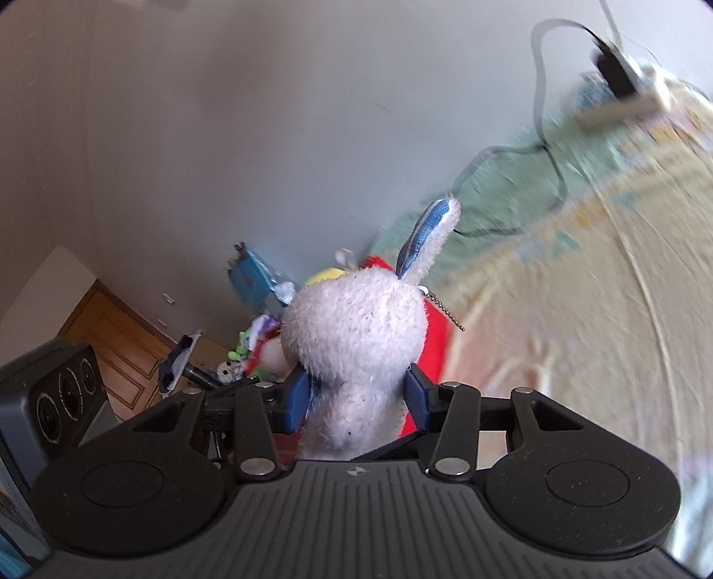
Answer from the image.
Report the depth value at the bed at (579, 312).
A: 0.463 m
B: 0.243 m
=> B
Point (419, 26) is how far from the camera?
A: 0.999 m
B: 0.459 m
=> B
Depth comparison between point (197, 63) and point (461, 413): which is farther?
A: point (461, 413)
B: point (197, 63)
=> B
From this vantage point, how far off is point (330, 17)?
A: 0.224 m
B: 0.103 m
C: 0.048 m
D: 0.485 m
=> D
